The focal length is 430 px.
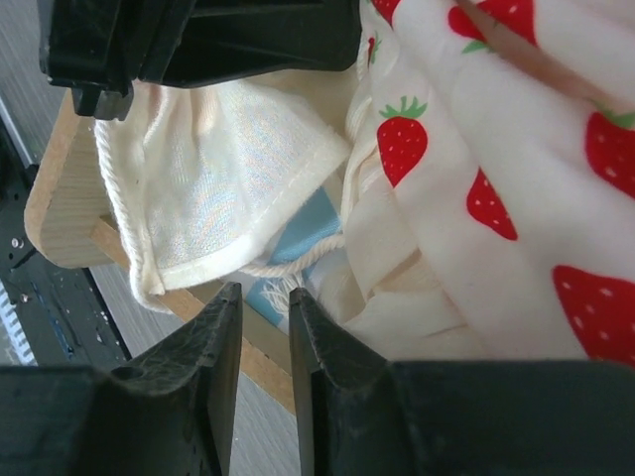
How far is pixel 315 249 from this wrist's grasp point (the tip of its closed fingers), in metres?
0.04

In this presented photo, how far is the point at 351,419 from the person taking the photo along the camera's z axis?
0.05m

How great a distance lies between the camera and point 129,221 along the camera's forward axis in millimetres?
152

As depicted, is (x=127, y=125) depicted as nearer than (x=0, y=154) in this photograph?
Yes

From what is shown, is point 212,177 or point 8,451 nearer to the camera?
point 8,451

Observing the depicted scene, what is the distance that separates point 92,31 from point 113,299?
1.040 feet

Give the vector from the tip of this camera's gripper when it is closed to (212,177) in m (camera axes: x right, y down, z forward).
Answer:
(-0.022, -0.044, 0.017)

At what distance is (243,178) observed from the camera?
0.474ft

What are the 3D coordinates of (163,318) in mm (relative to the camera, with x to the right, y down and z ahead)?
(-123, 64, 329)

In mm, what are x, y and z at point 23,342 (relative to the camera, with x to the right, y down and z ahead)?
(-284, 101, 383)

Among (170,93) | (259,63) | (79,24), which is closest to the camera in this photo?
(79,24)

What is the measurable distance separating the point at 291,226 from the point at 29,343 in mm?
341

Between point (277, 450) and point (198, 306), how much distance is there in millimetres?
177

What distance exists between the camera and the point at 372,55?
4.90 inches

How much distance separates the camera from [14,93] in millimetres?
371

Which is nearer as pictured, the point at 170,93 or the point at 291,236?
the point at 170,93

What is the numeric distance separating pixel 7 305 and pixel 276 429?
296mm

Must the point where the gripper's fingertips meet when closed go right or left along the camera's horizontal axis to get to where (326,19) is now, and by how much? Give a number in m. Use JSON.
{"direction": "right", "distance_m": 0.021}

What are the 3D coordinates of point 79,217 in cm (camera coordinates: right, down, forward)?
(-10.4, -0.9, 17.8)

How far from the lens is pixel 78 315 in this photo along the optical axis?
1.174ft

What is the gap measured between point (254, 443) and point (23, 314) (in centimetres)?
25.5

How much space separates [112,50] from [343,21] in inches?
2.81

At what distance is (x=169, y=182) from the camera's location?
163 mm

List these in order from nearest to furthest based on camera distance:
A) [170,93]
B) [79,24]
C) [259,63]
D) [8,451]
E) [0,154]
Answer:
1. [8,451]
2. [79,24]
3. [259,63]
4. [170,93]
5. [0,154]

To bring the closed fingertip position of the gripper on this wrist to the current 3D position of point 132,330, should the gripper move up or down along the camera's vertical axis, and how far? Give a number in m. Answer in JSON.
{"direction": "down", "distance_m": 0.057}

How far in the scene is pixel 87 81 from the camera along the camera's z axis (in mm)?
77

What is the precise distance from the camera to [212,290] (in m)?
0.19
